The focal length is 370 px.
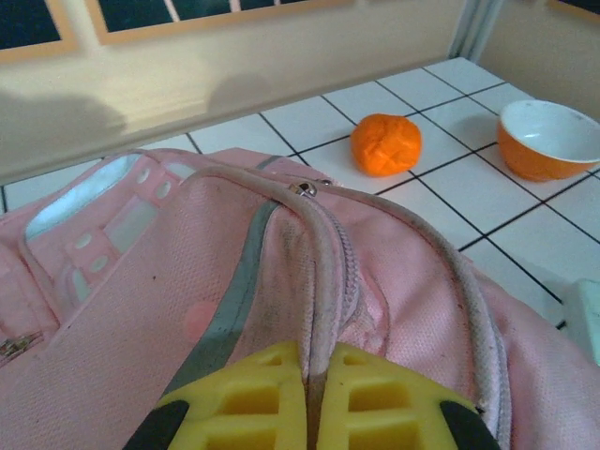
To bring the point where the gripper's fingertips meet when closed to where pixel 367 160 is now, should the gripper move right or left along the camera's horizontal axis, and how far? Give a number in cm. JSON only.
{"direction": "right", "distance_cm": 7.2}

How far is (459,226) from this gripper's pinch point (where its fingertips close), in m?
0.33

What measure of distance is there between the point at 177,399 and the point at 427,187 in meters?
0.40

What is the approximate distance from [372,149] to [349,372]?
337mm

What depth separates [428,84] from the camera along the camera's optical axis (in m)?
0.57

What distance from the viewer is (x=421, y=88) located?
1.843ft

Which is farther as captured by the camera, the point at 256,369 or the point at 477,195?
the point at 477,195

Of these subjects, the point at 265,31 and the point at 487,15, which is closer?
the point at 265,31

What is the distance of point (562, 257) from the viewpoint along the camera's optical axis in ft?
1.18

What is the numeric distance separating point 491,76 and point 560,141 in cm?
21.3

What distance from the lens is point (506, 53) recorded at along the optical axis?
626mm

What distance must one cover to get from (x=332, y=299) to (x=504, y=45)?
72.2 centimetres

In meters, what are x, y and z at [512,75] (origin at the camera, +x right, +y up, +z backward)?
(0.367, 0.260, -0.629)

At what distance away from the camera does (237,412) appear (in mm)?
70

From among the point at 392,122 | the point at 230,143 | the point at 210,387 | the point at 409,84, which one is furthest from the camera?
the point at 409,84

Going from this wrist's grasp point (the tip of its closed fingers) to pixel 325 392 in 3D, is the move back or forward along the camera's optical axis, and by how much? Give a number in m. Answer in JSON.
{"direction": "back", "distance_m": 0.027}

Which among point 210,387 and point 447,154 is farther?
point 447,154

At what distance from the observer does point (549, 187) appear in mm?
427

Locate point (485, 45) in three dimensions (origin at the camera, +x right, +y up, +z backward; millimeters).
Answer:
(332, 322, -652)

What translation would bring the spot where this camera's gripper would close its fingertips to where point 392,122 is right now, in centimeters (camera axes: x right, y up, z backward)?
(9.7, 14.3, -29.2)

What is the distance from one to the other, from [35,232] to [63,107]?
0.20 m

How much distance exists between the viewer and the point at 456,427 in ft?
0.19

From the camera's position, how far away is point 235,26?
0.44 metres

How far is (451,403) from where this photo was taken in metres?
0.06

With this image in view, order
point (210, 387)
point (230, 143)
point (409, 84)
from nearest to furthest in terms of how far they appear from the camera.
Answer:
1. point (210, 387)
2. point (230, 143)
3. point (409, 84)

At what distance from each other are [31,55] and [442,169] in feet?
1.47

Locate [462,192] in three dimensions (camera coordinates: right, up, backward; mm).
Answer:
(184, 38, -413)
